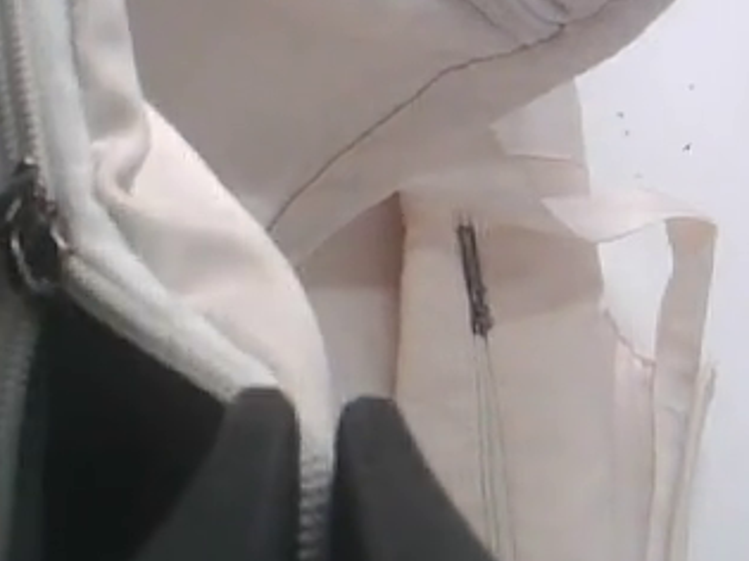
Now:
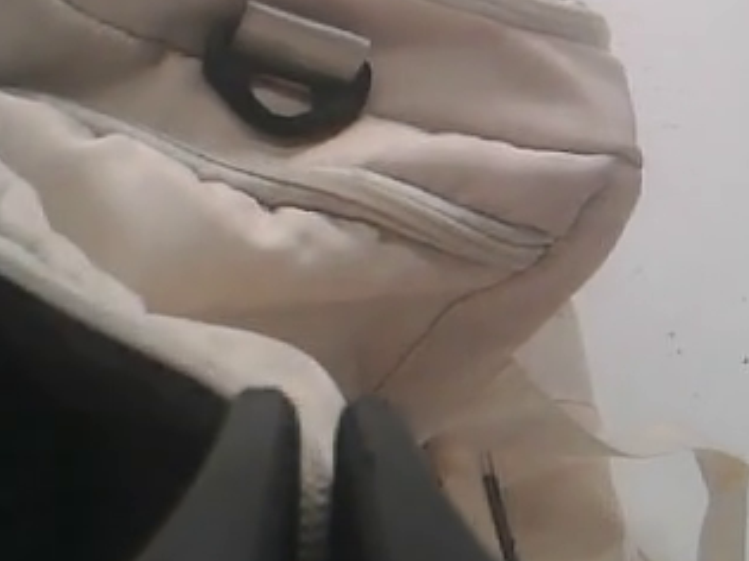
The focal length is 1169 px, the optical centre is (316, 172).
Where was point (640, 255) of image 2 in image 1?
hidden
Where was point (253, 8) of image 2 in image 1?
out of view
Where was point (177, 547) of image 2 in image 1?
on the gripper
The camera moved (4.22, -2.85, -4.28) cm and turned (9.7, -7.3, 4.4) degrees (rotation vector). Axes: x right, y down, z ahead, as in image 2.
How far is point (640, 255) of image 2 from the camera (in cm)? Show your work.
Same point in image 1: hidden, so can't triangulate
Estimated depth: about 59.3 cm
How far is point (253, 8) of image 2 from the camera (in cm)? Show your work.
Same point in image 1: out of view, so can't triangulate
Estimated depth: about 31.0 cm
